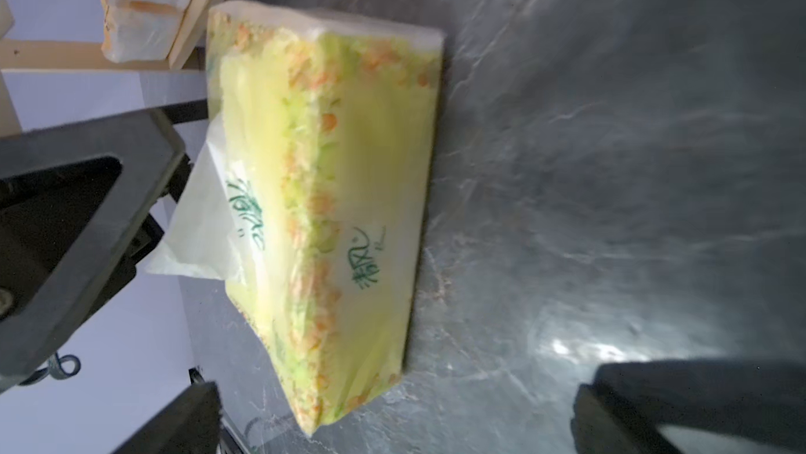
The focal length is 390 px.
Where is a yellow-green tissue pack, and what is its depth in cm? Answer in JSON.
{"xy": [300, 209], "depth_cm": 10.5}
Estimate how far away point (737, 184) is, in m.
0.068
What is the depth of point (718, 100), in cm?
6.8
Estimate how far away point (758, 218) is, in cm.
6.7
